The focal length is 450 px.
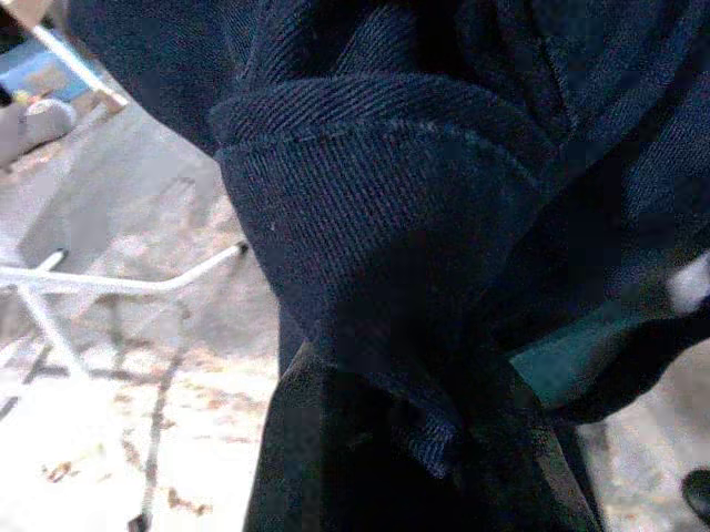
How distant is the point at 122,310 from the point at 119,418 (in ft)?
0.842

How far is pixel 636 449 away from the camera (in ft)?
2.230

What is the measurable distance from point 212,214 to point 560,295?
1.142 metres

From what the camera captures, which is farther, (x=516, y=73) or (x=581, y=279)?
(x=581, y=279)

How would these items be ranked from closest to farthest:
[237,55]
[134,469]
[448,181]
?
1. [448,181]
2. [237,55]
3. [134,469]

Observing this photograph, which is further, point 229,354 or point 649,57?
point 229,354

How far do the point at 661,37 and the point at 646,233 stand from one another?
0.036 meters

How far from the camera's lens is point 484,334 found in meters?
0.073

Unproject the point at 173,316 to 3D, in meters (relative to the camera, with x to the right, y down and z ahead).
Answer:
(-0.413, 0.113, 0.990)

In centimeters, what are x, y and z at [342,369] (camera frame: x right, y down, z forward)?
(-0.3, 1.4, 6.1)

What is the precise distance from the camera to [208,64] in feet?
0.266

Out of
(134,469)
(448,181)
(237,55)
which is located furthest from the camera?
(134,469)

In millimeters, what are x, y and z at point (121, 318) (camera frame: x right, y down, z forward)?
(-543, 122, 1018)

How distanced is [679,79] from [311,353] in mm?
71

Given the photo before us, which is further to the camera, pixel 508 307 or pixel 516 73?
pixel 508 307

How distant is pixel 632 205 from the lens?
83 mm

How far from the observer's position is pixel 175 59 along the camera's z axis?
0.084 metres

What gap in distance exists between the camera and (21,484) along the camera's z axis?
853 millimetres

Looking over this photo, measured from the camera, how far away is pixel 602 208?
0.085 m

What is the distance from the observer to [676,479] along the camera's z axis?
65.6 cm

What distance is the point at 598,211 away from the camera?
0.280 ft

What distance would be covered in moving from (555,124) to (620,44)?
13 millimetres

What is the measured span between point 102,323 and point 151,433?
0.319 meters
